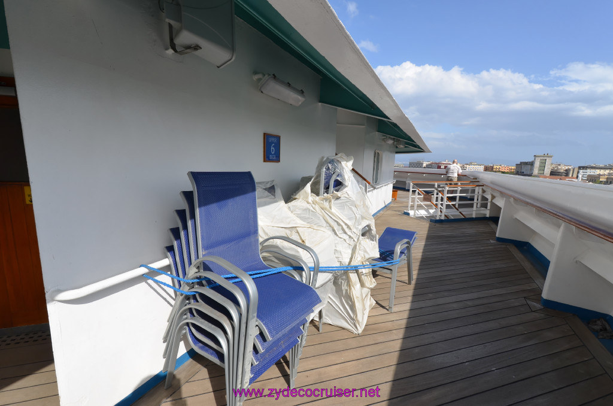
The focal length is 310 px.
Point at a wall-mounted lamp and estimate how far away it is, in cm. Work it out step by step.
Location: (279, 89)
Opposite edges: (253, 76), (303, 100)
Apparent size = √((303 - 253)² + (100 - 76)²) = 55 px
Actual size ≈ 45.2 cm
Depth = focal length · actual size / apparent size = 310 · 45.2 / 55 = 254.8 cm
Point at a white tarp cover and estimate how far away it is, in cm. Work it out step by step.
Location: (328, 236)
Opposite edges: (306, 183), (363, 327)
Apparent size = √((363 - 306)² + (327 - 183)²) = 155 px
Actual size ≈ 111.1 cm
Depth = focal length · actual size / apparent size = 310 · 111.1 / 155 = 222.2 cm
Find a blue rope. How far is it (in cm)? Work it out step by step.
Location: (259, 273)
Opposite edges: (145, 277), (399, 262)
Apparent size = √((399 - 145)² + (277 - 262)²) = 254 px
Actual size ≈ 141.8 cm
Depth = focal length · actual size / apparent size = 310 · 141.8 / 254 = 173.1 cm
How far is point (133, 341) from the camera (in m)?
1.588
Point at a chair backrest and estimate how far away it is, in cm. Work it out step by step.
Location: (227, 217)
Opposite edges: (213, 172), (244, 270)
Apparent size = √((244 - 213)² + (270 - 172)²) = 103 px
Actual size ≈ 56.8 cm
Depth = focal length · actual size / apparent size = 310 · 56.8 / 103 = 171.0 cm
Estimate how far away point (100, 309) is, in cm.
143.3
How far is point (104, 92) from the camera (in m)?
1.402
